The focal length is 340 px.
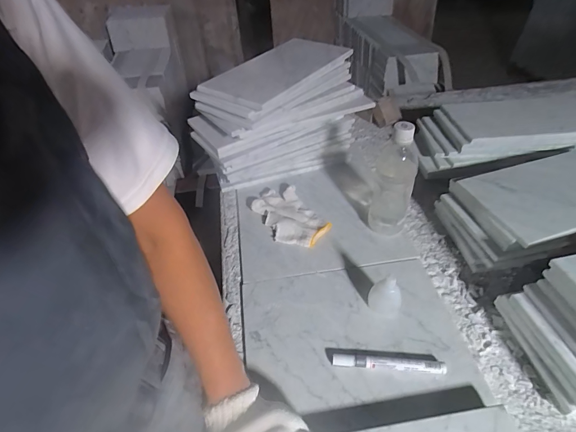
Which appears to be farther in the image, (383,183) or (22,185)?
(383,183)

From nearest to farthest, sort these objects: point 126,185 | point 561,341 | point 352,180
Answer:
point 126,185, point 561,341, point 352,180

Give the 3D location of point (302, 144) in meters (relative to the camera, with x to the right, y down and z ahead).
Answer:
(0.031, -0.155, 0.738)

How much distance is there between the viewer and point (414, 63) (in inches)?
65.86

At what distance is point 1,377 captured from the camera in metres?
0.14

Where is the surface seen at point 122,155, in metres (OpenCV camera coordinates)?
(-0.129, -0.047, 0.265)

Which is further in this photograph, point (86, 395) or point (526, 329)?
point (526, 329)

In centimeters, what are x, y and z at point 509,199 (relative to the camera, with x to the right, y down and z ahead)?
(35.5, -2.6, 54.1)

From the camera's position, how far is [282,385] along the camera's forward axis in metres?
0.44

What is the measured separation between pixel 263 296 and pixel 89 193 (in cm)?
37.0

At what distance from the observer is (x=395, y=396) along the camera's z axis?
0.43 metres

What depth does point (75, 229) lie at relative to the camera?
0.18 m

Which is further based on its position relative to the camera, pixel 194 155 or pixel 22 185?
pixel 194 155

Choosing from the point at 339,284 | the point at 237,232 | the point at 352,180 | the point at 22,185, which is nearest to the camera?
the point at 22,185

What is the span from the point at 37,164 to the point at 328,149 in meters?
0.64

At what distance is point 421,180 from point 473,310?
1.115 ft

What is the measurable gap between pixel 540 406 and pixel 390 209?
1.098 ft

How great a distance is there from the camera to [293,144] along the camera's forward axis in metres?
0.72

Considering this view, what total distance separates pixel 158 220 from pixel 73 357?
0.558ft

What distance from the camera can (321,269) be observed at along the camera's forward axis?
0.57 metres

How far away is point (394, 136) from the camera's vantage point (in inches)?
19.81

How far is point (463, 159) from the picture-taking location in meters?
0.69

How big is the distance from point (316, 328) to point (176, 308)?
22.3cm
